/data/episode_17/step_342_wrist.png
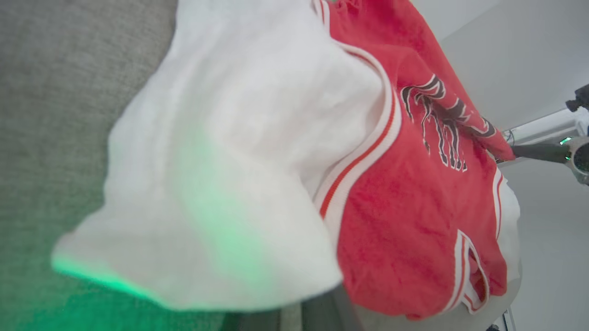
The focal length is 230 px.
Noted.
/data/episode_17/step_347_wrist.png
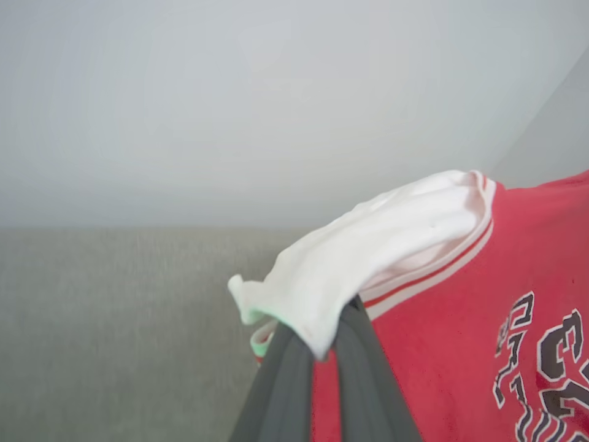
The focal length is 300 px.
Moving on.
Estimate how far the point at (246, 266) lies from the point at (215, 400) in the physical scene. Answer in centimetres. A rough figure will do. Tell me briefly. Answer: About 10 centimeters, straight-line.
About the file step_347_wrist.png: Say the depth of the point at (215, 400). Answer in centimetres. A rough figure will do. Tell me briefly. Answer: Roughly 19 centimeters from the viewpoint.
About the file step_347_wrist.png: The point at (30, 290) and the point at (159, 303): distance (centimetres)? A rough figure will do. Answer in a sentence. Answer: It comes to 8 centimeters.
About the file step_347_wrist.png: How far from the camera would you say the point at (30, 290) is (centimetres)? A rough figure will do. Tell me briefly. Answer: Estimated at 21 centimeters.
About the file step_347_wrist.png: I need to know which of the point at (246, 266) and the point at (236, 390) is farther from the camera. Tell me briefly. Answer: The point at (246, 266), I'd say.
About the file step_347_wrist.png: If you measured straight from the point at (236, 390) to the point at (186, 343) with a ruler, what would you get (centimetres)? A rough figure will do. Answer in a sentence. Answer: They're about 4 centimeters apart.
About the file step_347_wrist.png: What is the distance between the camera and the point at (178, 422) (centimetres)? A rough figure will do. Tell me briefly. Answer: 18 centimeters, roughly.
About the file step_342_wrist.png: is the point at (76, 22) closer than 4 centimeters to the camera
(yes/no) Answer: no
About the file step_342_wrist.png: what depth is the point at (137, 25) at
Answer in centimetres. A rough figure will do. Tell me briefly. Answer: About 7 centimeters.
